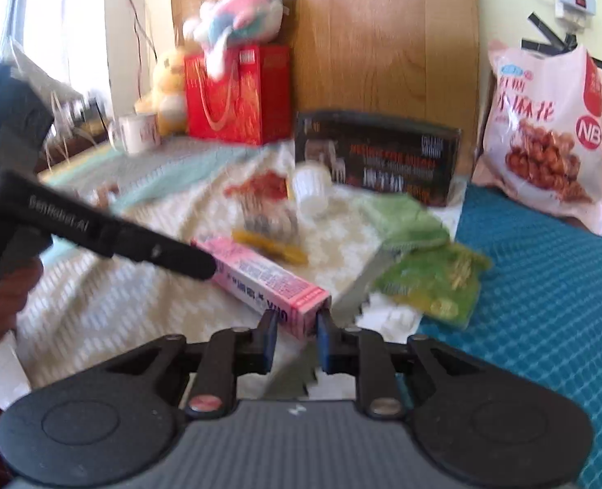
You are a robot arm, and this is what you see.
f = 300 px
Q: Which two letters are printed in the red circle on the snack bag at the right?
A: NB
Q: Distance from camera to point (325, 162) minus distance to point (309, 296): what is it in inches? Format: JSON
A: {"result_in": 9.2}
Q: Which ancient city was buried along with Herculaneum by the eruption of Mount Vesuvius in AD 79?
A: Pompeii was buried by the eruption.
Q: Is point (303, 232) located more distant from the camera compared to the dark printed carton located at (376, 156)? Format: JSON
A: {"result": false}
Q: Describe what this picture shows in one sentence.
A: A black gripper is at a small pink box on a cloth-covered surface, with a black box, green packets, a snack bag, a red gift bag, plush toys and a mug around it.
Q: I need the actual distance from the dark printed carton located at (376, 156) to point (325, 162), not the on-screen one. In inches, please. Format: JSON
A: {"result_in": 2.7}
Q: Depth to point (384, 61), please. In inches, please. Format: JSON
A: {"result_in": 17.2}
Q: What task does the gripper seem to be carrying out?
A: It seems to be grasping a small pink box from among the items on the cloth-covered surface.
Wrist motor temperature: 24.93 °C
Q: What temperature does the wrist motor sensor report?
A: The wrist motor temperature is 24.93 °C.
